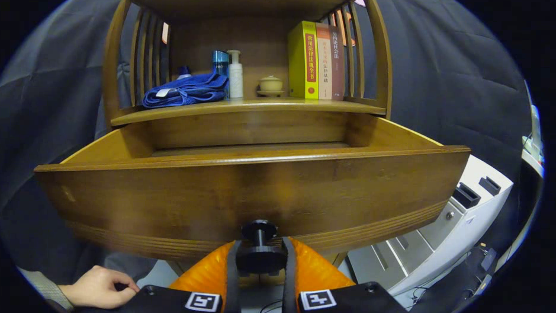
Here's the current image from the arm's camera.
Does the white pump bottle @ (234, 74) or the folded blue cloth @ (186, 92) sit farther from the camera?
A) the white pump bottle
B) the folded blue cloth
A) the white pump bottle

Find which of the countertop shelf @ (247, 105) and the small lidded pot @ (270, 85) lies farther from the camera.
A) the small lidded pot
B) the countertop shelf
A) the small lidded pot

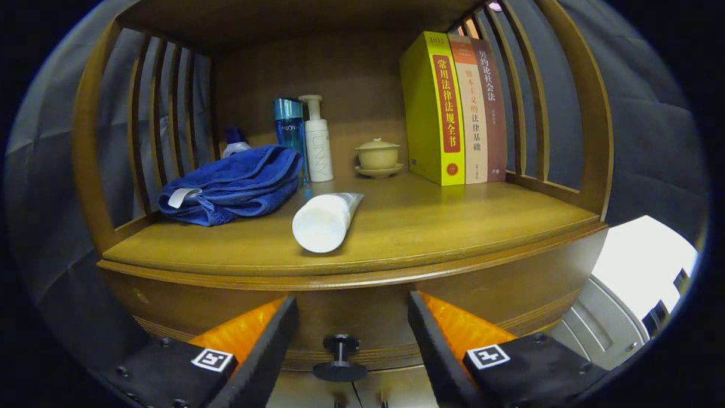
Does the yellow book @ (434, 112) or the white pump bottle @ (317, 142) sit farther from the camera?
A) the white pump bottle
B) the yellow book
A) the white pump bottle

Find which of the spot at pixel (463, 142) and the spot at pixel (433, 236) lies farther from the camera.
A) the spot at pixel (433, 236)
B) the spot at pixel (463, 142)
B) the spot at pixel (463, 142)

